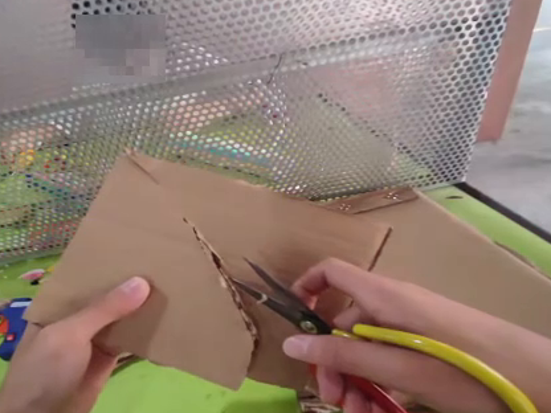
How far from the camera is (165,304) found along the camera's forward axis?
236mm

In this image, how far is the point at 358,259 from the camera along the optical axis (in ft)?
0.86

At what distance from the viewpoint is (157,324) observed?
0.763ft

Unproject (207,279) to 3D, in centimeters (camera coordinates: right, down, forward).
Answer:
(-4.1, 5.8, 24.2)

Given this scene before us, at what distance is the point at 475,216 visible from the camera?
57.9 cm

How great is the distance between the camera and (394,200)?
0.62 m

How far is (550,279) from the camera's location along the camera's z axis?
1.463ft

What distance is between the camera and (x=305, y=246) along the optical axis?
260 mm

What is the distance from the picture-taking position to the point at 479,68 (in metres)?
0.54

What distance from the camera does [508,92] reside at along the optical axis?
2440 mm

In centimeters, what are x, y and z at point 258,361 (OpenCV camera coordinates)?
(-1.0, 12.7, 24.7)

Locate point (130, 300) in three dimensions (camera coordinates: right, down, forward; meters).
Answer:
(-0.083, 0.071, 0.226)
